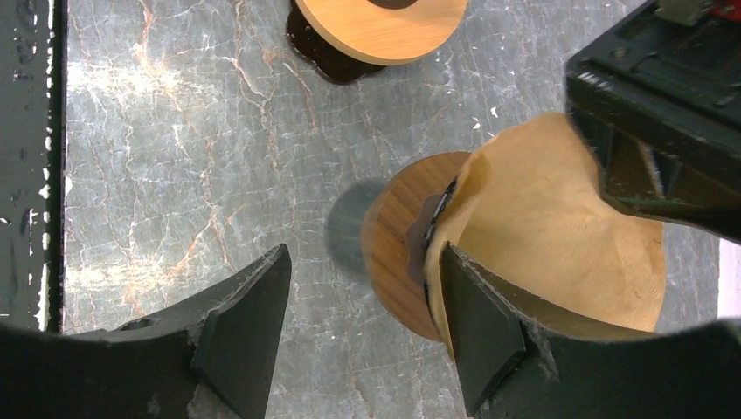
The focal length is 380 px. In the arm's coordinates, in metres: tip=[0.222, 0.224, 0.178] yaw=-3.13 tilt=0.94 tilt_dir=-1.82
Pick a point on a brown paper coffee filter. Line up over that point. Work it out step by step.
Brown paper coffee filter: at (529, 218)
Spot straight below the gripper: (298, 232)
Gap right in the picture: about 0.068 m
Gap up in the picture: about 0.013 m
Picture right, in the arm's axes = (cos(yaw), sin(yaw)) = (cos(-3.13), sin(-3.13)) = (-1.000, -0.012)
Picture up, in the arm's axes = (-sin(yaw), cos(yaw)) = (0.012, -1.000)
Move = gap right * picture right + gap up * picture up = 0.068 * (-1.000, -0.012) + 0.013 * (0.012, -1.000) = (-0.068, -0.014) m
Target = tip + move = (0.222, 0.224) + (-0.068, -0.014) = (0.154, 0.210) m
Length of the move = sqrt((-0.068)^2 + (-0.014)^2) = 0.069 m
Lined up to begin with (within 0.02 m)? 0.069 >= 0.02, so no
